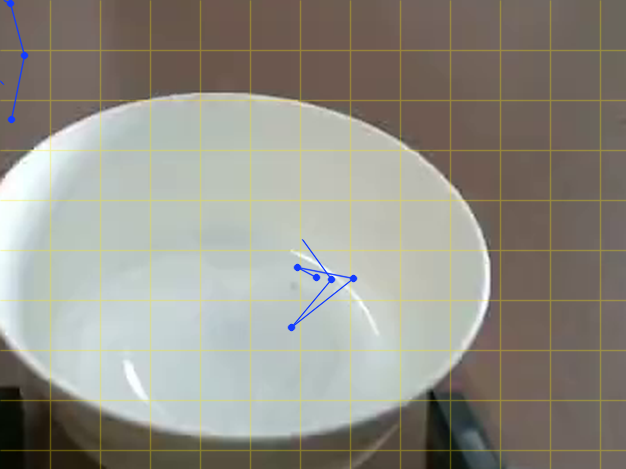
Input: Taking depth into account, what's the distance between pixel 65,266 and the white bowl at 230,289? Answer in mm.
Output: approx. 45mm
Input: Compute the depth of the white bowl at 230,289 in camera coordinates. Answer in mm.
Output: approx. 193mm
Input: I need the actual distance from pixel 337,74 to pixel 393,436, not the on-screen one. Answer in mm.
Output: approx. 191mm
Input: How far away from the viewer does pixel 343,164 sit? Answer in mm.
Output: approx. 192mm
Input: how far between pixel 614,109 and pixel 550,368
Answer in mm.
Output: approx. 176mm
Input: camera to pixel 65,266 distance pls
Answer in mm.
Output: approx. 175mm
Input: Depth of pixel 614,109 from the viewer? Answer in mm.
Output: approx. 332mm
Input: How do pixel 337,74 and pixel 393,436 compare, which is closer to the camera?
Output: pixel 393,436
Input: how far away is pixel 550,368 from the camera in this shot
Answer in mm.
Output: approx. 206mm
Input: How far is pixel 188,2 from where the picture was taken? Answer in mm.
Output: approx. 364mm
